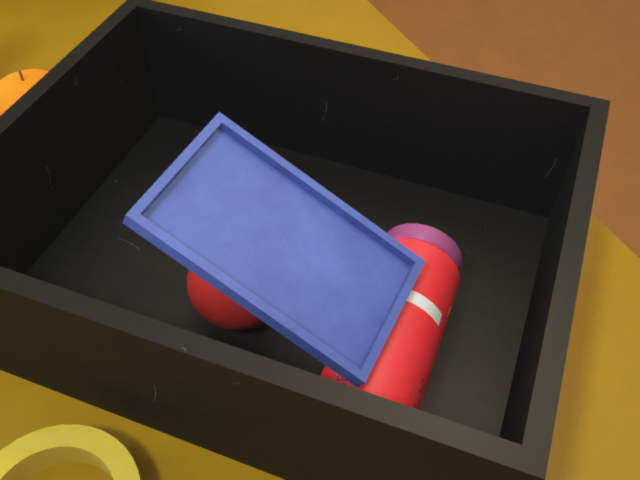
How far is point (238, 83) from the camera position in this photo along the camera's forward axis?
601mm

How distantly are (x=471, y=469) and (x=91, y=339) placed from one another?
0.218 m

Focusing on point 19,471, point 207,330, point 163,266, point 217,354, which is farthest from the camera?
point 163,266

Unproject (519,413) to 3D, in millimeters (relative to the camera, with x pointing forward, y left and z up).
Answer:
(374, -109, -94)

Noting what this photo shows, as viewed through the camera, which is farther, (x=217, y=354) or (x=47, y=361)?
(x=47, y=361)

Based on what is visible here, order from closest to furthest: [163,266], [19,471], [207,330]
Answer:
[19,471]
[207,330]
[163,266]

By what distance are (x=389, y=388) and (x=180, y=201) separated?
6.53 inches

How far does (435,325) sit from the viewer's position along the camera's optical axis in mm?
448

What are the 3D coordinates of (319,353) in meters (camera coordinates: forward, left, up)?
(0.394, 0.000, -0.065)

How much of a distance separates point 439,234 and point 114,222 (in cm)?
27.2

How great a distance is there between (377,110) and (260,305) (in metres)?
0.242

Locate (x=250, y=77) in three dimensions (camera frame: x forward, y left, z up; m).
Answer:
(0.591, 0.060, 0.140)

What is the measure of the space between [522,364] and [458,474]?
0.390 ft

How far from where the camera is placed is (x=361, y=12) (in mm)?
800

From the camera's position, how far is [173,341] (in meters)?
0.362

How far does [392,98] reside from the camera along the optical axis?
552 millimetres

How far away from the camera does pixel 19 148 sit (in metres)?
0.493

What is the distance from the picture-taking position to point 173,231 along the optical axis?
1.303 ft

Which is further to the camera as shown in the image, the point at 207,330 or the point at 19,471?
the point at 207,330

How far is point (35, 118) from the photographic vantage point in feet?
1.642

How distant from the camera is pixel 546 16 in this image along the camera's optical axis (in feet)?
7.324

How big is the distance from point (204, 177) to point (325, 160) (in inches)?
8.75

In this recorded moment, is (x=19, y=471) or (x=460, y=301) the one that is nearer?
(x=19, y=471)
